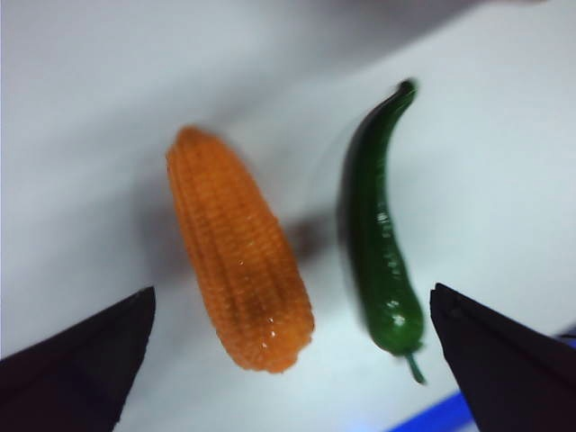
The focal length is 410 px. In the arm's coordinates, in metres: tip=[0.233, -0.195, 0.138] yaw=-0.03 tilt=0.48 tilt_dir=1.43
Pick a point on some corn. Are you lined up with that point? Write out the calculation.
Corn: pixel (240, 252)
Where the gripper would land: (288, 289)
Error right in the image ≈ -0.022 m
Error up in the image ≈ 0.016 m
Image right, in the arm's axes = (cos(yaw), sin(yaw)) = (cos(-0.03), sin(-0.03)) = (1.000, -0.030)
Image up, in the arm's axes = (-sin(yaw), cos(yaw)) = (0.030, 1.000)
Move = error right × image right + error up × image up = -0.022 × (1.000, -0.030) + 0.016 × (0.030, 1.000) = (-0.022, 0.017) m
Target = tip + move = (0.233, -0.195) + (-0.022, 0.017) = (0.211, -0.178) m
Distance to move = √((-0.022)² + 0.017²) = 0.028 m
Lined up (within 0.02 m)? 0.028 ≥ 0.02, so no
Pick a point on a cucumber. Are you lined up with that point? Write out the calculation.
Cucumber: pixel (379, 233)
Where the gripper would land: (288, 289)
Error right in the image ≈ 0.050 m
Error up in the image ≈ 0.028 m
Image right, in the arm's axes = (cos(yaw), sin(yaw)) = (cos(-0.03), sin(-0.03)) = (1.000, -0.030)
Image up, in the arm's axes = (-sin(yaw), cos(yaw)) = (0.030, 1.000)
Move = error right × image right + error up × image up = 0.050 × (1.000, -0.030) + 0.028 × (0.030, 1.000) = (0.051, 0.026) m
Target = tip + move = (0.233, -0.195) + (0.051, 0.026) = (0.284, -0.169) m
Distance to move = √(0.051² + 0.026²) = 0.057 m
Lined up (within 0.02 m)? 0.057 ≥ 0.02, so no
